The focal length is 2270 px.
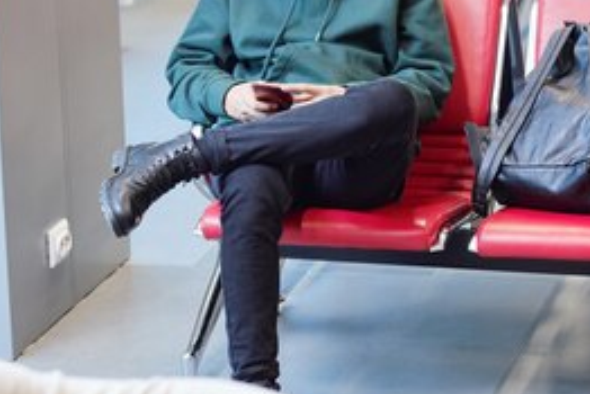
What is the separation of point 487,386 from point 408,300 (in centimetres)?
63

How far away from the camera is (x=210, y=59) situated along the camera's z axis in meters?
4.95

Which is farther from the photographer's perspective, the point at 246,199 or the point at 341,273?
the point at 341,273

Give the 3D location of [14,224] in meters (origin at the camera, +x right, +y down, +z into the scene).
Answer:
(-0.64, 0.06, 5.18)

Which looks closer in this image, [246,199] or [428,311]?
[246,199]

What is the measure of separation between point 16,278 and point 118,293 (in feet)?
1.63

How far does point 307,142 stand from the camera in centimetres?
464

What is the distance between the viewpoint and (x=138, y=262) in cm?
589

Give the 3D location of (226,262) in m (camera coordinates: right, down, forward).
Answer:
(-0.14, 0.13, 4.61)

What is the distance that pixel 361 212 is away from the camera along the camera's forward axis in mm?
4818

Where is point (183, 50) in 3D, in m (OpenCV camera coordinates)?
(-0.24, -0.32, 4.96)

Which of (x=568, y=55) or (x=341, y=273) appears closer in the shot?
(x=568, y=55)

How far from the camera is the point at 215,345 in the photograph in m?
5.28

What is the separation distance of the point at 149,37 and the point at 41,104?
3.31 meters

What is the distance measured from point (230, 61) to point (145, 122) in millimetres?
2237

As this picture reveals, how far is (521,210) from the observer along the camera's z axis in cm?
475

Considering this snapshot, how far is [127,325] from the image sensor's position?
5.39 metres

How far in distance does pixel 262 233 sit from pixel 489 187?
50 centimetres

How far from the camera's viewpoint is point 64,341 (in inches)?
209

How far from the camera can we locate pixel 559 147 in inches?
184

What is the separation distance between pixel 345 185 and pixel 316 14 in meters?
0.40
